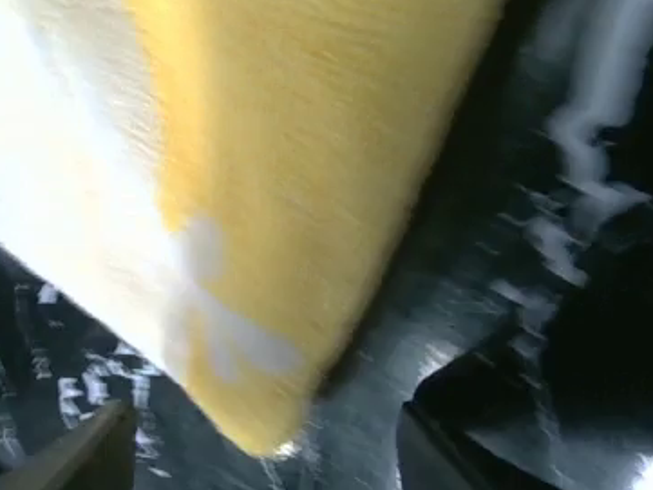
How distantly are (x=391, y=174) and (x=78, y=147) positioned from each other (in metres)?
0.07

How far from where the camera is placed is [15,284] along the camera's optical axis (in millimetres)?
230

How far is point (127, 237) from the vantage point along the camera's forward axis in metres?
0.15

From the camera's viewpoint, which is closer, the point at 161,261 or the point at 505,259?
the point at 505,259

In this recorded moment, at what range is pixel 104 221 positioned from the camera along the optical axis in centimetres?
15.7

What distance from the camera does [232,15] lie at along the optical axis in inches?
4.43

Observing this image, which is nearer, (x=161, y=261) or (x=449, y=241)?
(x=449, y=241)

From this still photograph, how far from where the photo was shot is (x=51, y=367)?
243mm

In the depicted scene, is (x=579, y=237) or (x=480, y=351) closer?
(x=579, y=237)

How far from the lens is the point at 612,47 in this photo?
0.318ft

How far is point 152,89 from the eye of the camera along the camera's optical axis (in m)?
0.13

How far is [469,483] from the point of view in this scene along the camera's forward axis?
0.10 m

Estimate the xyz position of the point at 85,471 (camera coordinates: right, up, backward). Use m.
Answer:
(-0.036, -0.034, -0.102)

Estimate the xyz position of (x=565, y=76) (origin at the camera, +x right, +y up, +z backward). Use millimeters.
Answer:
(32, 23, -102)

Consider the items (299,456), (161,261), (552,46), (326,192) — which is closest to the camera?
(552,46)

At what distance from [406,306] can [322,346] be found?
1.9 centimetres

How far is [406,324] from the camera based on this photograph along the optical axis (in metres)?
0.14

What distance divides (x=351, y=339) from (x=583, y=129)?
0.07m

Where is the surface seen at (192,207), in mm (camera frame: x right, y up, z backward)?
(-26, 7, -138)

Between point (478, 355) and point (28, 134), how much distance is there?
108 mm

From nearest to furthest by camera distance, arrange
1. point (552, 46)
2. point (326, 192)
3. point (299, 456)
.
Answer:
point (552, 46), point (326, 192), point (299, 456)

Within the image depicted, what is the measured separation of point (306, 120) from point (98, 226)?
2.65 inches

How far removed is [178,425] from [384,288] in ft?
0.34
